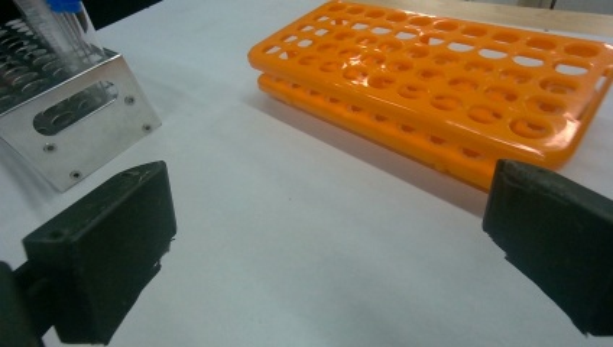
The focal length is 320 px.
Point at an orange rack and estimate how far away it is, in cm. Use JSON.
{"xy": [467, 93], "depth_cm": 19.2}
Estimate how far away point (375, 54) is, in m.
0.238
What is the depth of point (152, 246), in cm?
7.4
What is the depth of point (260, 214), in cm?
21.3
